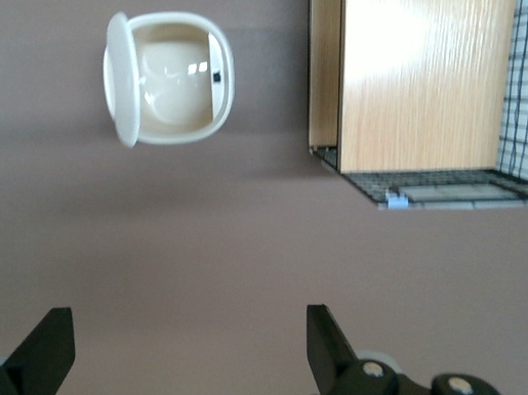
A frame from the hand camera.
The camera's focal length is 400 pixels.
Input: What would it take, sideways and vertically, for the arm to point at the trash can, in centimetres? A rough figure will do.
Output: 5 cm to the left, 12 cm up.
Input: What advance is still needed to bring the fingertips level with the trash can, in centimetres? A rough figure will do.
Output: 39 cm.
